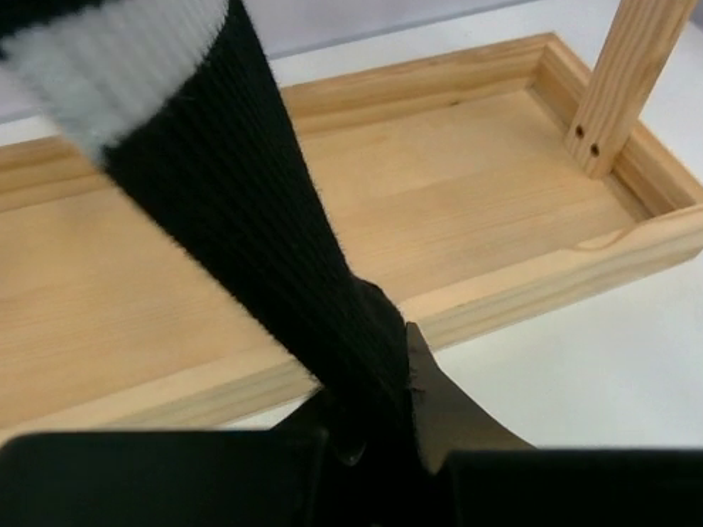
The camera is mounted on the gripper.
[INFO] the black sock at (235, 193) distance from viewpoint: 2.3 inches
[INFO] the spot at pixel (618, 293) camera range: 15.3 inches
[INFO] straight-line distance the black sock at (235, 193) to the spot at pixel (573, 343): 13.8 inches
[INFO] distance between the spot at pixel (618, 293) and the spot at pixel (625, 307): 0.5 inches
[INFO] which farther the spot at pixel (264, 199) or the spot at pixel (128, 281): the spot at pixel (128, 281)
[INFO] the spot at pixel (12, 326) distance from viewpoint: 14.8 inches
